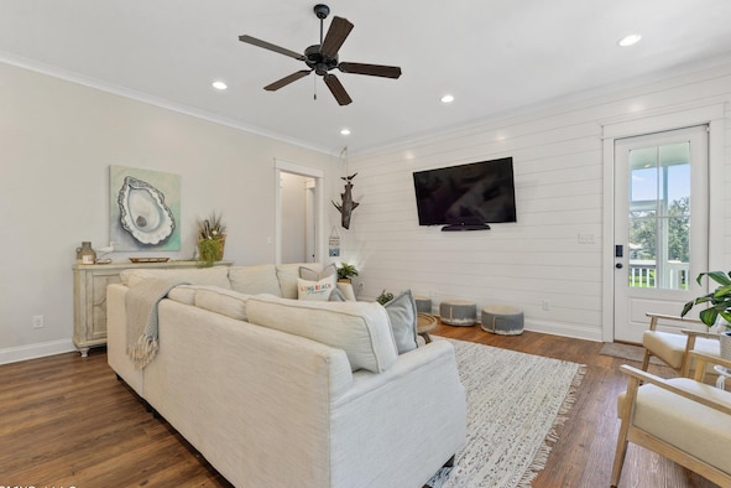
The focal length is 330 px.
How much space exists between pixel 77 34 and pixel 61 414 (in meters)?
2.91

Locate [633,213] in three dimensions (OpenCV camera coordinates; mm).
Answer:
(2881, -321, 3554)

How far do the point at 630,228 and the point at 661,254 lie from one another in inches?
14.7

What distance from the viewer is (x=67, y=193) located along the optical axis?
338 cm

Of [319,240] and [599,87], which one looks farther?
[319,240]

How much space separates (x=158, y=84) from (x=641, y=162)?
5212 millimetres

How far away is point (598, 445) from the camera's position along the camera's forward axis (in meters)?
1.81

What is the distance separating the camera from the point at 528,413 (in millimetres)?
2154

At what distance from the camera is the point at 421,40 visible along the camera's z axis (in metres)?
2.83

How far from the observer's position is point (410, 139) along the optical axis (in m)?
5.32

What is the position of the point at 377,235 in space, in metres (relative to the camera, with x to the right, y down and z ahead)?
(0.22, -0.13, 5.79)

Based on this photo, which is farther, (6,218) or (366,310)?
(6,218)

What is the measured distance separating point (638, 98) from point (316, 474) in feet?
14.7

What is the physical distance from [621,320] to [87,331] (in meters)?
5.54

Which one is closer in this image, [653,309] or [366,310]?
[366,310]

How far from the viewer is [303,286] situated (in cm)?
374

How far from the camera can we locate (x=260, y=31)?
274 centimetres

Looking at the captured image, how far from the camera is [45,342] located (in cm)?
324

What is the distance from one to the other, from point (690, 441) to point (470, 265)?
11.4 ft

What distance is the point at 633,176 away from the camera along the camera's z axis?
11.7 feet

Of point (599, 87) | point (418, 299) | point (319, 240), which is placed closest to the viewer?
point (599, 87)

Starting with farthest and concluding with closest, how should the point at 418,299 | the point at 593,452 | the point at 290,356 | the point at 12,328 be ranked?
the point at 418,299, the point at 12,328, the point at 593,452, the point at 290,356

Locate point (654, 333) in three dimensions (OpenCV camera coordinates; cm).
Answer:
(212, 66, 240)
